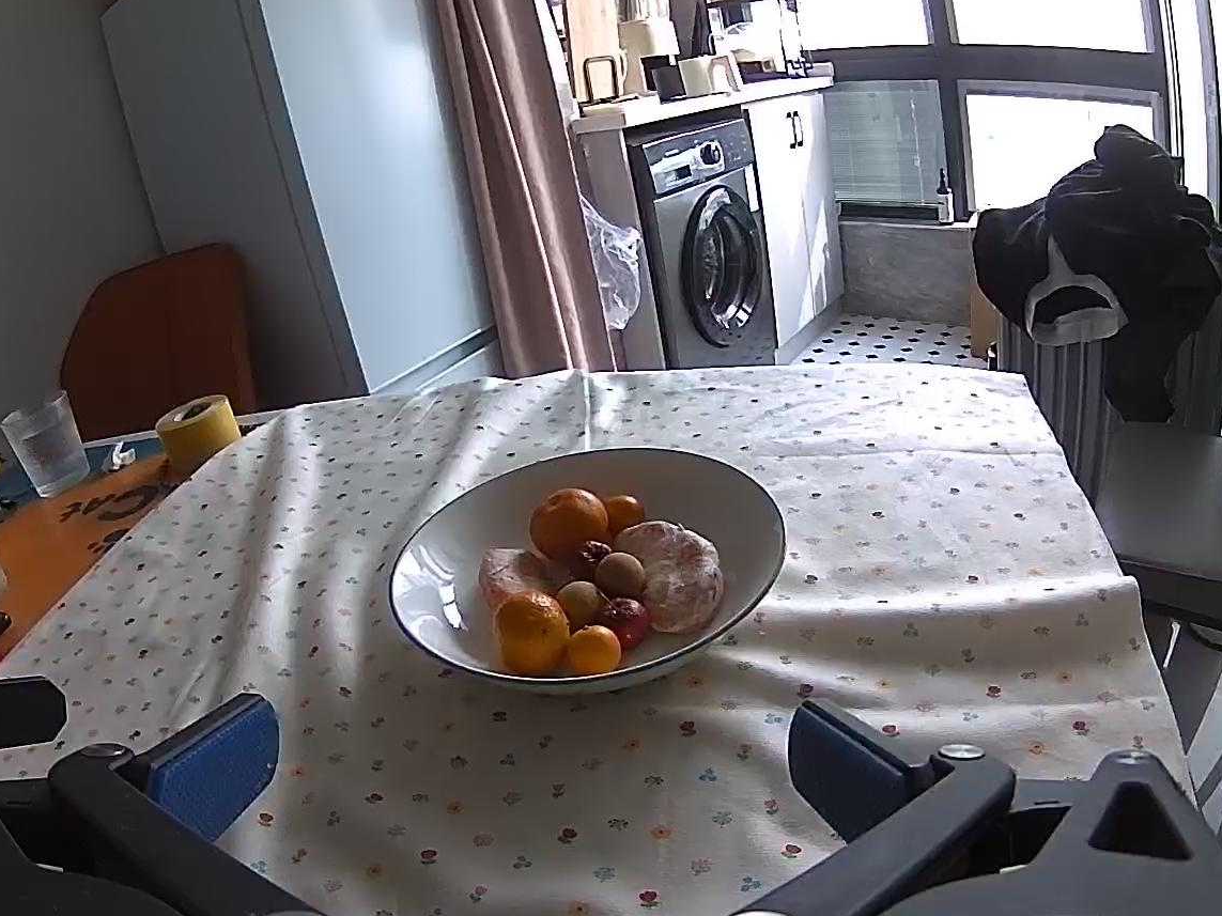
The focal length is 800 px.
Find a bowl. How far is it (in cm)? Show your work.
Position in the image: (438, 604)
Endpoints: (392, 609), (783, 536)
Span in pixels = √((783 − 392)² + (609 − 536)²) = 398 px
True span ≈ 19.8 cm
Depth = focal length × true span ÷ span in pixels = 800 × 19.8 ÷ 398 = 39.8 cm
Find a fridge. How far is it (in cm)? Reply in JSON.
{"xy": [278, 53], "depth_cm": 100.0}
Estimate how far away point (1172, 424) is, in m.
0.96
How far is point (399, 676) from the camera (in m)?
0.40
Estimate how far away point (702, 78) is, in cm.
189.1
